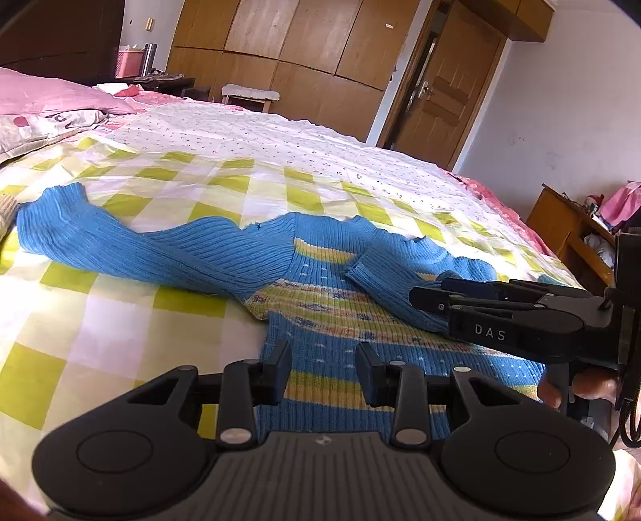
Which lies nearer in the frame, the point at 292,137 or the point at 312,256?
the point at 312,256

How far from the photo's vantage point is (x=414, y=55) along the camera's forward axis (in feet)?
7.14

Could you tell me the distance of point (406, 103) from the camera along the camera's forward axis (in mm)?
2489

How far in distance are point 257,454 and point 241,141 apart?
718mm

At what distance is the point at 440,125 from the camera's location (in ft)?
8.43

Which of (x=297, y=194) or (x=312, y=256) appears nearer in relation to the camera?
(x=312, y=256)

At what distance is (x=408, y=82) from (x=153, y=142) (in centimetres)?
269.9

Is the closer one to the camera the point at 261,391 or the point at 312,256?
the point at 261,391

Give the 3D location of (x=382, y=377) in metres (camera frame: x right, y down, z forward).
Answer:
(0.021, 0.035, 0.102)

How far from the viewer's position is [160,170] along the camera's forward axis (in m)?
0.39

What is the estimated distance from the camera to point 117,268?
0.19m

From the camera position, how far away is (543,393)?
16.5 cm

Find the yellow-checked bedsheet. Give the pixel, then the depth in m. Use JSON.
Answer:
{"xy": [119, 313], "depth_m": 0.184}

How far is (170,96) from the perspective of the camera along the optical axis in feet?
3.27

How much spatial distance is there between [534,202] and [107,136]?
266.4 cm

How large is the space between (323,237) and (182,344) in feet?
0.66

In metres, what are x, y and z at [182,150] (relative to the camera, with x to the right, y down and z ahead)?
(-0.279, -0.254, 0.510)

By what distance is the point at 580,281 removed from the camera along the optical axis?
1300 millimetres
